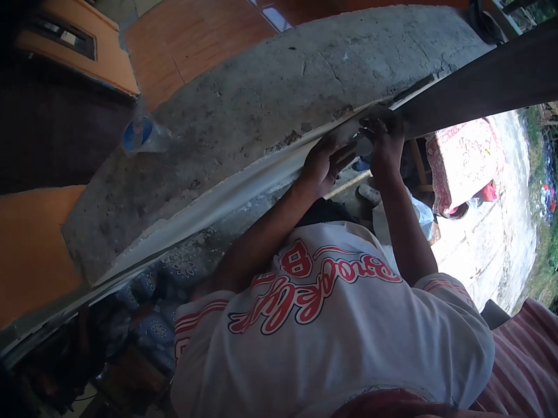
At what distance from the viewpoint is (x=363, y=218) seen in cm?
142.5

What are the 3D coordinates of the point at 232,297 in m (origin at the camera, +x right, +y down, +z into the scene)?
(-0.074, 0.139, 0.313)

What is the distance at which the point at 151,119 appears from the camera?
28.9cm

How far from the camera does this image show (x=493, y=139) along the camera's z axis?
94.9 cm

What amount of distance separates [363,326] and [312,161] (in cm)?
31.5

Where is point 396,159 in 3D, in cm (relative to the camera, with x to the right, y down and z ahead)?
(21.0, -9.0, 34.0)

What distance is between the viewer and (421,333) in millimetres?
161

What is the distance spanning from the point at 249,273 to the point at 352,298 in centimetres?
21.7

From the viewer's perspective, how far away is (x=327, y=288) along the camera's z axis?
0.26m

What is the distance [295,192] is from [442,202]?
3.627ft

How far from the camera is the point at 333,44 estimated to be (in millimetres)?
322

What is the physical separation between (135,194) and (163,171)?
0.09 metres

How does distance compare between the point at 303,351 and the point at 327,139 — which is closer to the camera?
the point at 303,351

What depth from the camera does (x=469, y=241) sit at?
4.791 feet

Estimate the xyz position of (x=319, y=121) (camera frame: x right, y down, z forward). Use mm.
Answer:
(68, -151, 344)

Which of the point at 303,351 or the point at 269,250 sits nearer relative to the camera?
the point at 303,351

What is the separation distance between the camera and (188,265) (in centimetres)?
159.3

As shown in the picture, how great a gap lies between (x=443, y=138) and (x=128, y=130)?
54.11 inches

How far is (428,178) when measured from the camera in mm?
1165

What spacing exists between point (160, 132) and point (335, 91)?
33.2 centimetres
